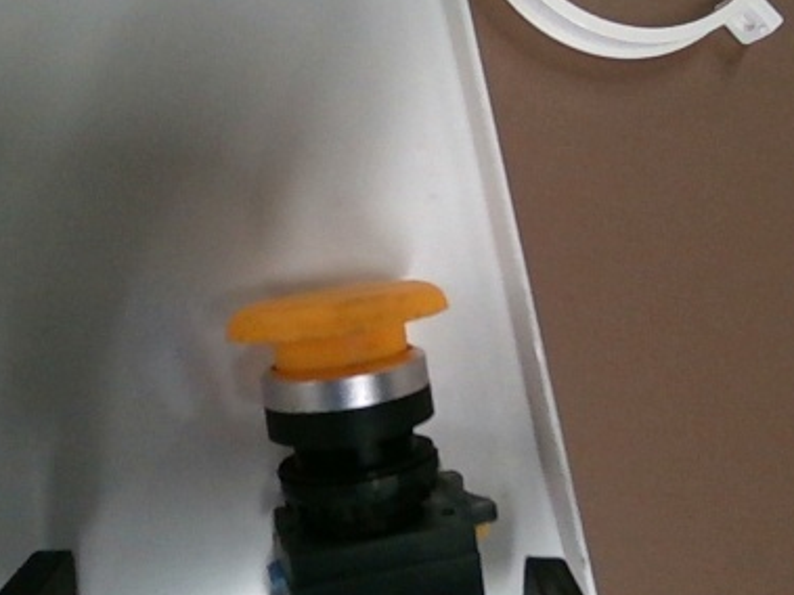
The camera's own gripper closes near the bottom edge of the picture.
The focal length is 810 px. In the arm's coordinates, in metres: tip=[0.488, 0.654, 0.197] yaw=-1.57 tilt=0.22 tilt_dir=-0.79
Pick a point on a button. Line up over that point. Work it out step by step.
Button: pixel (361, 516)
Going straight down, the gripper lands at: (307, 581)
Gap right in the picture ≈ 0.007 m
Gap up in the picture ≈ 0.020 m
Picture right, in the arm's axes = (cos(yaw), sin(yaw)) = (cos(-1.57), sin(-1.57)) = (0.001, -1.000)
Picture up, in the arm's axes = (-sin(yaw), cos(yaw)) = (1.000, 0.001)
Move = gap right × picture right + gap up × picture up = 0.007 × (0.001, -1.000) + 0.020 × (1.000, 0.001) = (0.020, -0.007) m
Goal = tip + move = (0.488, 0.654) + (0.020, -0.007) = (0.508, 0.647) m
Distance to move = √(0.020² + (-0.007)²) = 0.021 m
Lined up before the move (within 0.02 m)? 0.021 ≥ 0.02, so no
